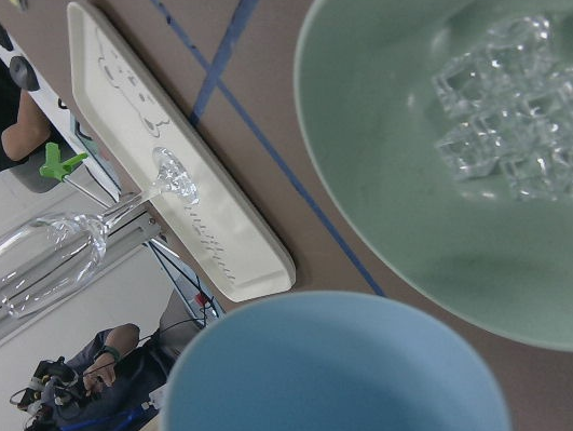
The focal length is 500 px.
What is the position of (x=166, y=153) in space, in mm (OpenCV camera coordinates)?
(-121, -62, 506)

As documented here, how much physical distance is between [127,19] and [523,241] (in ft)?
1.12

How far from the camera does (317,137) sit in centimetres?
20.0

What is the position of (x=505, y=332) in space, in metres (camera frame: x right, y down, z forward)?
(0.079, 0.042, 0.181)

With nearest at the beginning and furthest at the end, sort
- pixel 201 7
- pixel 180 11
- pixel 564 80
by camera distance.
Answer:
pixel 564 80, pixel 201 7, pixel 180 11

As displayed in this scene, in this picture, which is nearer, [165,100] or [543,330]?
[543,330]

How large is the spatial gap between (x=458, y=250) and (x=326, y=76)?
0.09m

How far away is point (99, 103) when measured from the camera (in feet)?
1.90

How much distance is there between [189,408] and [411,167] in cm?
12.9

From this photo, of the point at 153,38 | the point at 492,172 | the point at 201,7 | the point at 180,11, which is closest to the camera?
the point at 492,172

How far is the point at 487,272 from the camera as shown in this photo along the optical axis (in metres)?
0.20

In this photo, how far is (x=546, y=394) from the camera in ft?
0.94

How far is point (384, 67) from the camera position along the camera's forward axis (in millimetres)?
195

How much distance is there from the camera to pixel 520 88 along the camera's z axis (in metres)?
0.18

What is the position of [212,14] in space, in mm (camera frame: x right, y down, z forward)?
(-46, -124, 309)

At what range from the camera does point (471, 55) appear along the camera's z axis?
18.9cm

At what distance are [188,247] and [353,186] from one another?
0.44 m

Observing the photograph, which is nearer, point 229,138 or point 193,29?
point 193,29

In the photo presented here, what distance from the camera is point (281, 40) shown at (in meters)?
0.28

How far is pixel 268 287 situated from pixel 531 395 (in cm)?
27.1

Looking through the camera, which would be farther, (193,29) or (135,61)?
(135,61)

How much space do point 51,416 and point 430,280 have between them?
1236mm

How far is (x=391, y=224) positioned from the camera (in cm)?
21.3
